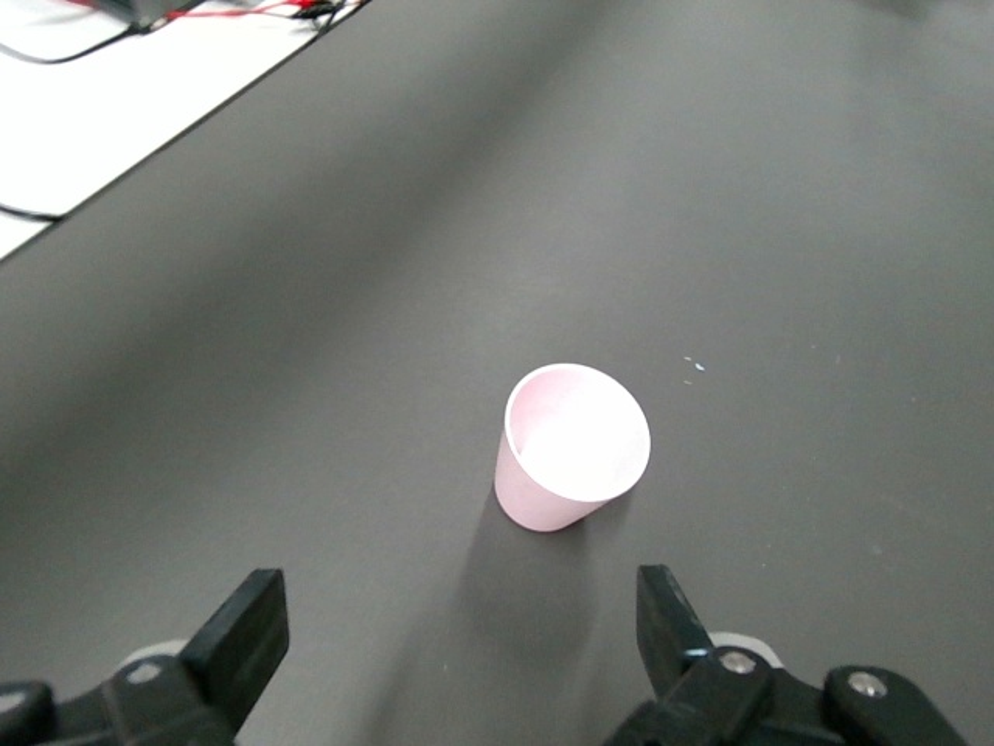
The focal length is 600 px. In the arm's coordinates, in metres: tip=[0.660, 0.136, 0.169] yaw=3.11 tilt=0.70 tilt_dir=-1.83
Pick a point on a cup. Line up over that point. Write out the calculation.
Cup: at (575, 442)
Spot straight below the gripper: (424, 685)
Error right in the picture ~ 0.080 m
Error up in the picture ~ 0.128 m
Picture right, in the arm's axes = (cos(yaw), sin(yaw)) = (cos(3.11), sin(3.11)) = (-1.000, 0.032)
Picture up, in the arm's axes = (-sin(yaw), cos(yaw)) = (-0.032, -1.000)
Move = error right * picture right + error up * picture up = 0.080 * (-1.000, 0.032) + 0.128 * (-0.032, -1.000) = (-0.084, -0.125) m
Goal = tip + move = (0.660, 0.136) + (-0.084, -0.125) = (0.576, 0.011) m
Distance to move = sqrt((-0.084)**2 + (-0.125)**2) = 0.151 m
Lined up already (within 0.02 m)? 0.151 >= 0.02, so no
